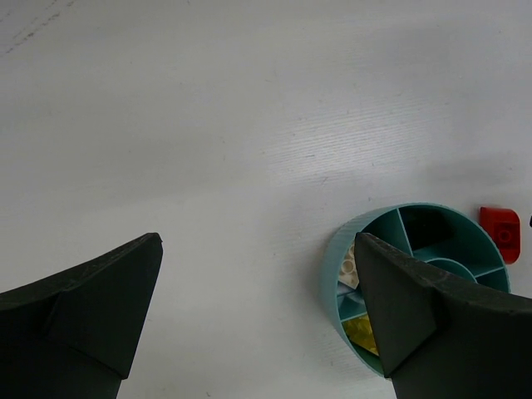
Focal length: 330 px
Q: lateral offset of the red brick at x=499, y=235 from the end effector's fingertips.
A. left: 10 in
B. right: 10 in
B
In this picture, the dish at x=332, y=266 is left of the gripper or right?
A. left
B. right
B
How far past the fingertips, in the pointing direction, is the dish at x=332, y=266?
A. 4 in
B. 2 in
B
